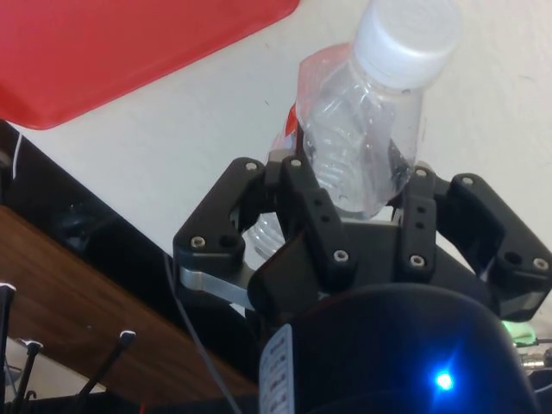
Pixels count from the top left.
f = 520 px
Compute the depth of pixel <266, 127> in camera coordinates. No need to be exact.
roughly 0.58 meters

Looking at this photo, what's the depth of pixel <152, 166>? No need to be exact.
roughly 0.65 meters

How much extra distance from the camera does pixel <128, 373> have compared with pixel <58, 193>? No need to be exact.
roughly 0.26 meters

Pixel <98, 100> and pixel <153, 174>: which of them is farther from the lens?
pixel <153, 174>

